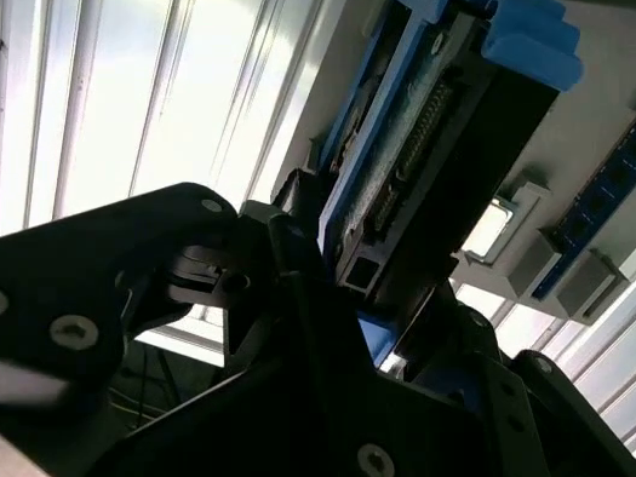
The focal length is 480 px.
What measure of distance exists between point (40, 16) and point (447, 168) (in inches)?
9.05

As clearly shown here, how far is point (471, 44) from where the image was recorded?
0.092 metres

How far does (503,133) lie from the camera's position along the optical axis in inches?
3.82

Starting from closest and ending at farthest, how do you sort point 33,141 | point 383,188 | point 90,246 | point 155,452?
point 155,452
point 90,246
point 383,188
point 33,141

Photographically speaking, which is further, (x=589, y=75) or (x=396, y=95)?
(x=589, y=75)

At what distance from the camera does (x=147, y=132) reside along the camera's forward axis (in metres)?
0.263

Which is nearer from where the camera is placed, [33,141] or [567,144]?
[567,144]

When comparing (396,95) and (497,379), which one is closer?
(497,379)

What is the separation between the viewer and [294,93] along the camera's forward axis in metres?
0.248

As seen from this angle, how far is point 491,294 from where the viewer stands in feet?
1.006

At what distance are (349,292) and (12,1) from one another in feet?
0.759

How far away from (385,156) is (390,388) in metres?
0.055

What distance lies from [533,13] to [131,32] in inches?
8.21

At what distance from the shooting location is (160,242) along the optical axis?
0.090 meters

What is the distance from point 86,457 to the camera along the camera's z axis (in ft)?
0.200

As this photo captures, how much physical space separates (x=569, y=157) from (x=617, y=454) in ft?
0.642

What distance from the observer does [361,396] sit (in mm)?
72

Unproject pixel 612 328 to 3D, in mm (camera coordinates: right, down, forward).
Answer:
(198, 61, 315)

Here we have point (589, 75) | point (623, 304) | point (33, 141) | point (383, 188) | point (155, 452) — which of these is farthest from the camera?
point (623, 304)

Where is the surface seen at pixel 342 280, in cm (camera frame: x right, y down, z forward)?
(0.6, 1.0, 11.5)

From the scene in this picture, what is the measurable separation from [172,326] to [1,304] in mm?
275

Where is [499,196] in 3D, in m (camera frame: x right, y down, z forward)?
(0.097, -0.022, 0.256)

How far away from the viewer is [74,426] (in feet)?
0.209
